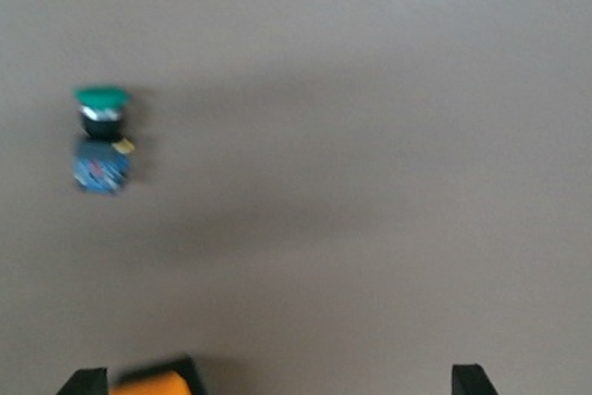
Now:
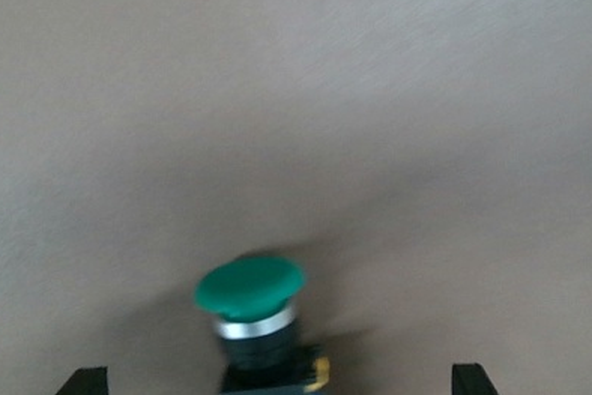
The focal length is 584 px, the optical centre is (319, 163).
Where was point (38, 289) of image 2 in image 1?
[3, 71]
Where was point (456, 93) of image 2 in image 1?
[219, 28]
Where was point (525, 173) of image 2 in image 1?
[244, 74]
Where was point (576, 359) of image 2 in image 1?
[253, 169]
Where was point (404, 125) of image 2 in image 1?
[193, 36]
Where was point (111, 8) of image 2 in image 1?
out of view
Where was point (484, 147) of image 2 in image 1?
[228, 57]
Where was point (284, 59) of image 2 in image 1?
out of view
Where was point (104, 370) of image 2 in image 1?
on the gripper
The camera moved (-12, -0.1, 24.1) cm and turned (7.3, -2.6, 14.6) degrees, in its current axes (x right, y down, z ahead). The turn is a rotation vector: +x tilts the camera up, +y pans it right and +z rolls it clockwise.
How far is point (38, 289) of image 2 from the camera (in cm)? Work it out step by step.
In image 1: (3, 71)
Lens distortion: small
Corrected for the turn = (3, 71) rotated by (-7.3, 2.6, -14.6) degrees = (34, 223)
Disparity in y = 223 - 289 = -66 px
Pixels from centre = 223 - 163 = 60 px
Depth = (focal length × move down - pixels from centre × move ahead) / disparity = (584 × (-0.1) - 60 × 24.1) / (-66) = (-58.4 - 1446) / (-66) = -1504.4 / (-66) = 22.8 cm
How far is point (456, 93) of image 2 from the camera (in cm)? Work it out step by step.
In image 1: (219, 28)
Lens distortion: small
Corrected for the turn = (219, 28) rotated by (-7.3, 2.6, -14.6) degrees = (227, 130)
Disparity in x = 227 - 456 = -229 px
Pixels from centre = 227 - 319 = -92 px
Depth = (focal length × move right - pixels from centre × move ahead) / disparity = (584 × (-12) - (-92) × 24.1) / (-229) = (-7008 - (-2217.2)) / (-229) = -4790.8 / (-229) = 20.9 cm
